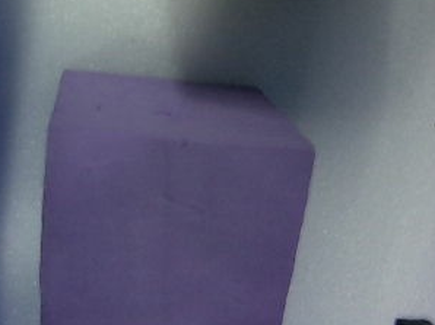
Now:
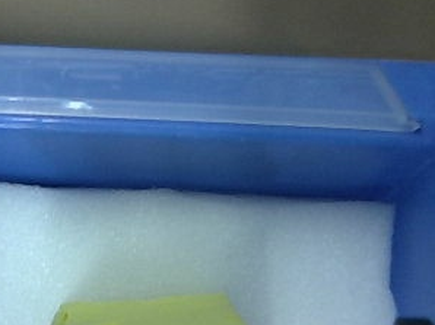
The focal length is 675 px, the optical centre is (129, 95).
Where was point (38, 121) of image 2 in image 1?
out of view
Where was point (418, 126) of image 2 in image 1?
out of view
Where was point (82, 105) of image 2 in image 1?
out of view
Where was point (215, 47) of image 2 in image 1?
out of view
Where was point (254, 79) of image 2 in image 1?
out of view
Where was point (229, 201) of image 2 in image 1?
out of view
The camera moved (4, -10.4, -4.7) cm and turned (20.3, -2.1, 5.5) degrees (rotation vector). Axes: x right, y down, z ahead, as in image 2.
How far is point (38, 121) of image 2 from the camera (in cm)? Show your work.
Same point in image 1: out of view, so can't triangulate
Estimated depth ≈ 22.2 cm
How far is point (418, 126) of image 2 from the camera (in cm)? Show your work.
Same point in image 1: out of view, so can't triangulate
Estimated depth ≈ 22.3 cm
